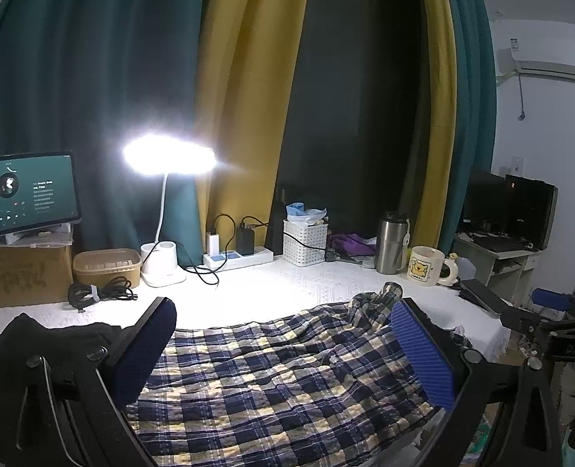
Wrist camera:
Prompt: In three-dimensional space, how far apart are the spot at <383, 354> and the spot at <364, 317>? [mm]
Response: 98

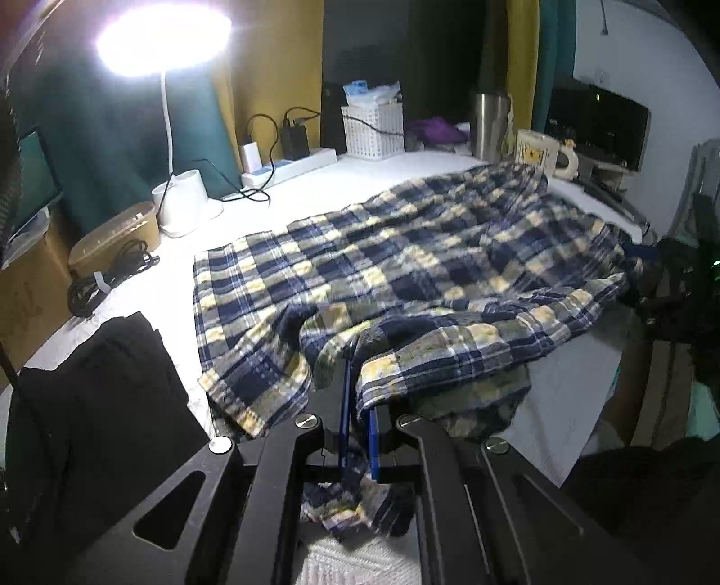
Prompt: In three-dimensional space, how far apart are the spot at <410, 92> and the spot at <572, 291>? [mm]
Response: 626

